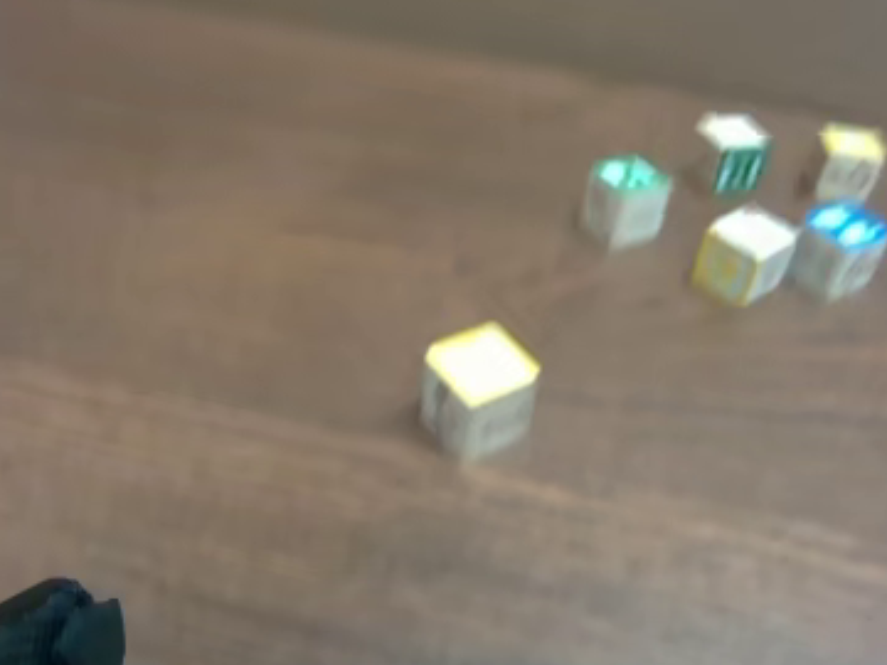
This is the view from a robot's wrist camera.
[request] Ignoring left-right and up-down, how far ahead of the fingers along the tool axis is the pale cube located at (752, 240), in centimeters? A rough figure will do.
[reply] 27
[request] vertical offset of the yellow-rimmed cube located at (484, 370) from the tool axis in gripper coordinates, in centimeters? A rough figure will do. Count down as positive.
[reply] 6
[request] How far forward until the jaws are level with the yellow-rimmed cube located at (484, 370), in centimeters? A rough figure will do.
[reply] 17
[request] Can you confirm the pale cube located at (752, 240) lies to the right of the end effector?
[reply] yes
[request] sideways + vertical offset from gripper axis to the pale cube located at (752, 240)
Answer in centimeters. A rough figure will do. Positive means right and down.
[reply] 12, 4
